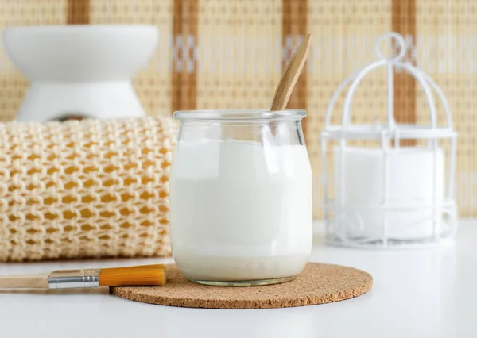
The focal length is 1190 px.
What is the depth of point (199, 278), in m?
0.534
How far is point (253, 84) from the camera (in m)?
0.876
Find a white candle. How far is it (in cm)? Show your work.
Location: (399, 192)
Endpoints: (335, 193), (443, 190)
Size in pixels = sqrt((443 - 335)^2 + (193 - 190)^2) = 108 px
Real size ≈ 6.3 cm
Distance = focal length * real size / size in pixels = 1190 * 6.3 / 108 = 69.4 cm
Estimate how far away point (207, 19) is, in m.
0.875
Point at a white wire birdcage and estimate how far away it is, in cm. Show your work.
Location: (389, 169)
Endpoints: (389, 32), (389, 247)
Size in pixels = 247 - 32 = 215 px
Real size ≈ 12.6 cm
Distance = focal length * real size / size in pixels = 1190 * 12.6 / 215 = 69.7 cm
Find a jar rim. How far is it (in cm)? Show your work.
Location: (239, 114)
Endpoints: (172, 114), (304, 114)
Size in pixels = 304 - 172 = 132 px
Real size ≈ 5.9 cm
Distance = focal length * real size / size in pixels = 1190 * 5.9 / 132 = 53.2 cm
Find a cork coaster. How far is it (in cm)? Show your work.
Location: (256, 296)
Endpoints: (113, 293), (370, 284)
Size in pixels = sqrt((370 - 113)^2 + (293 - 284)^2) = 257 px
Real size ≈ 11.2 cm
Distance = focal length * real size / size in pixels = 1190 * 11.2 / 257 = 51.9 cm
